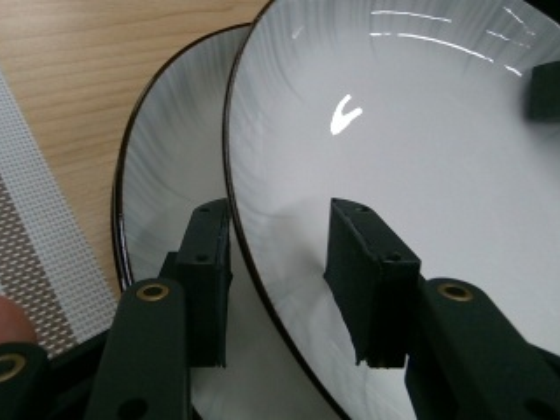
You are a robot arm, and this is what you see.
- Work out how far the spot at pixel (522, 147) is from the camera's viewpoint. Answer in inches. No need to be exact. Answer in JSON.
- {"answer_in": 8}
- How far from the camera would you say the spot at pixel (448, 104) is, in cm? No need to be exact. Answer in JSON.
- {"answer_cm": 19}
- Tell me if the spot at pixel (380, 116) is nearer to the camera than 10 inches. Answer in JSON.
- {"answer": true}
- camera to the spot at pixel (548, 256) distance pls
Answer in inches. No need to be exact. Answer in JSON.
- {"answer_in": 7}
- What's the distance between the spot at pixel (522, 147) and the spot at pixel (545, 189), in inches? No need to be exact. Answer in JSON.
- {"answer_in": 1}
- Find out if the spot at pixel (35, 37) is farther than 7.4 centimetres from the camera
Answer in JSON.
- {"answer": true}
